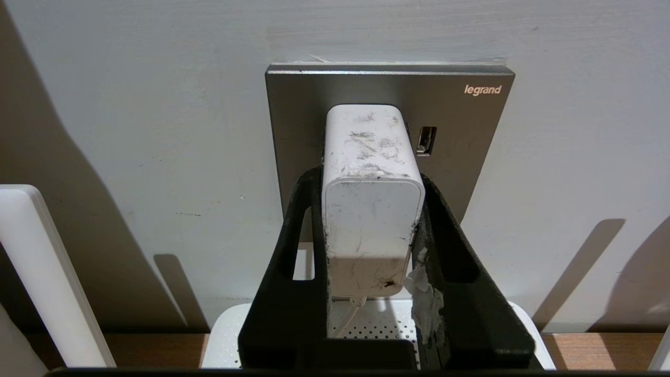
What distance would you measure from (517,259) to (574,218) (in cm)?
4.1

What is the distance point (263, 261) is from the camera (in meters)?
0.205

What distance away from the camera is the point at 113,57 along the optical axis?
0.123 meters

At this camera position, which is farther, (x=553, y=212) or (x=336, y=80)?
(x=553, y=212)

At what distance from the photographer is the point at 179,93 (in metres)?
0.132

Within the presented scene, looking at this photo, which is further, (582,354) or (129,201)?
(582,354)

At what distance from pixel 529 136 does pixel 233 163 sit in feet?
0.433

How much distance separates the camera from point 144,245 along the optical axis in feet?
0.645

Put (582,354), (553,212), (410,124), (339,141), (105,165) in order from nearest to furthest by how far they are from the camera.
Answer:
1. (339,141)
2. (410,124)
3. (105,165)
4. (553,212)
5. (582,354)

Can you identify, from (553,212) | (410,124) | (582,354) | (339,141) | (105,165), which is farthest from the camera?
(582,354)

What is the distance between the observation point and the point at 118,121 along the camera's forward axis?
141mm

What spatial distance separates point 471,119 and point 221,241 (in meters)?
0.145

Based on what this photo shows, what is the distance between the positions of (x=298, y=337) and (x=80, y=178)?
0.506 feet

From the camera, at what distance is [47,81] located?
0.423 ft

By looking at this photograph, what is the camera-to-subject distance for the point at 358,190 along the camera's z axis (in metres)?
0.100

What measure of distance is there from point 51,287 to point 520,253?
22.2cm

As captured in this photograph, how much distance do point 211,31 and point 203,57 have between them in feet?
0.034

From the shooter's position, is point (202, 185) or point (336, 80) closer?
point (336, 80)

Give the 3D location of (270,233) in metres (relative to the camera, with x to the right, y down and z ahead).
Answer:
(-0.037, 0.022, 0.189)

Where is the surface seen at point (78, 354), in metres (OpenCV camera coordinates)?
(-0.094, 0.058, 0.122)

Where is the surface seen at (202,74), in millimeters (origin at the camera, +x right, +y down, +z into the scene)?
(-51, -45, 127)

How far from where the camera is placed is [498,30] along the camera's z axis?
4.59 inches

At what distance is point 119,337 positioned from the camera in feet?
0.852
